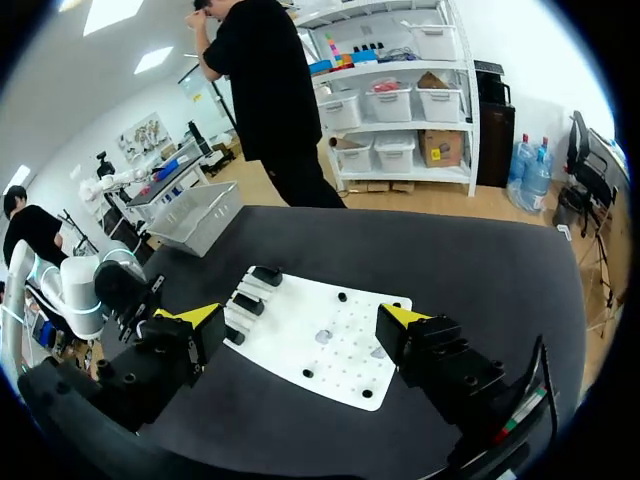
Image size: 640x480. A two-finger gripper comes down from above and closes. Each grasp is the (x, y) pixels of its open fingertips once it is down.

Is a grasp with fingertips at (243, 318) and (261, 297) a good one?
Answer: Yes

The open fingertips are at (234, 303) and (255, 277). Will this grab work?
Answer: No

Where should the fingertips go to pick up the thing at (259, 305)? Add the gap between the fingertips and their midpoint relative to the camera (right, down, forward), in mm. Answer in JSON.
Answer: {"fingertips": [[246, 317], [258, 296]], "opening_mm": 42, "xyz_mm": [-90, 121, 325]}

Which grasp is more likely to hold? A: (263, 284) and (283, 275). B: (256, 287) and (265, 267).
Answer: B

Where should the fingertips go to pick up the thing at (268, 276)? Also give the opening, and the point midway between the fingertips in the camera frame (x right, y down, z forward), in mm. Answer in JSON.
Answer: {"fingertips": [[261, 291], [275, 266]], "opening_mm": 53, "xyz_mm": [-68, 79, 360]}

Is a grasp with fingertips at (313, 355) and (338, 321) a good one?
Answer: Yes

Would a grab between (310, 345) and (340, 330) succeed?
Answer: Yes

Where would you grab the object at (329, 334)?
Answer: [[307, 331], [343, 348]]

